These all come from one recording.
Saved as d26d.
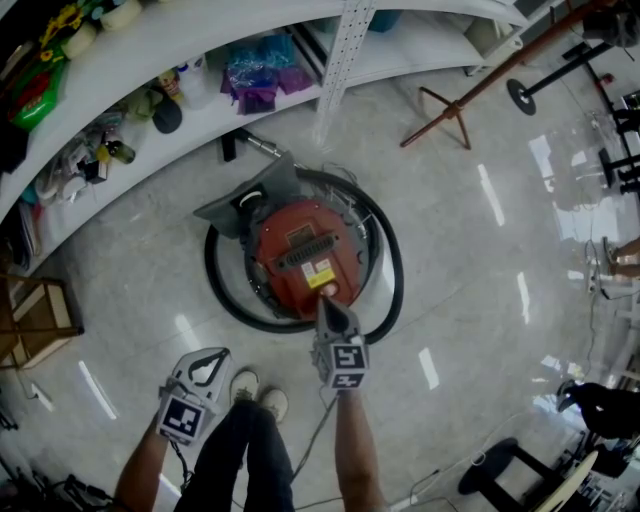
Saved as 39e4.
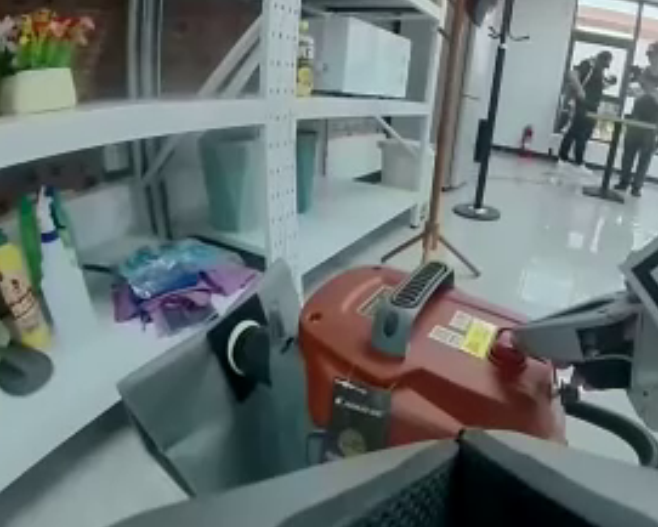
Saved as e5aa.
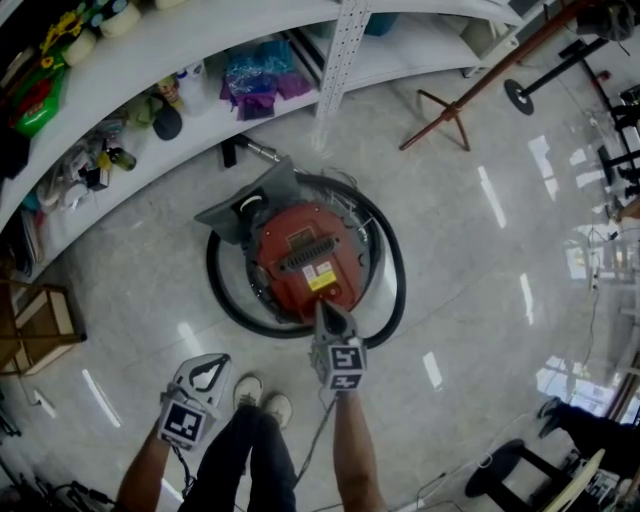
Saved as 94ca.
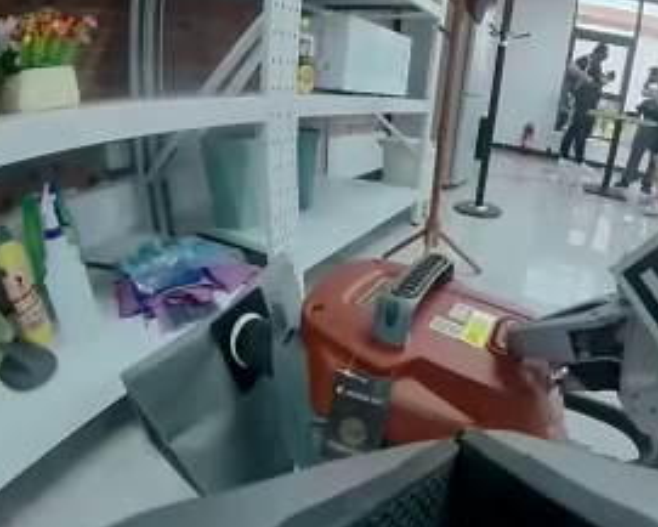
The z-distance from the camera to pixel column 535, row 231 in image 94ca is one hundred seventy-three centimetres.
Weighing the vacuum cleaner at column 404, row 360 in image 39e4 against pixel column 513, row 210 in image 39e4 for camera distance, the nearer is the vacuum cleaner at column 404, row 360 in image 39e4.
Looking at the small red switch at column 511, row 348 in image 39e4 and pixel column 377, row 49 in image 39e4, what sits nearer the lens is the small red switch at column 511, row 348 in image 39e4.
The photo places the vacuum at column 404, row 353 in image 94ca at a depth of thirty centimetres.
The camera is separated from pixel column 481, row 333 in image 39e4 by thirty-four centimetres.
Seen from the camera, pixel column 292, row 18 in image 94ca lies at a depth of seventy-six centimetres.
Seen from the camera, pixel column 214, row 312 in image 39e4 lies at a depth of eighty-two centimetres.
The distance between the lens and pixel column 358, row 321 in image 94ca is thirty-four centimetres.
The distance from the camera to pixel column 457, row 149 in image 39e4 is two hundred thirty-one centimetres.
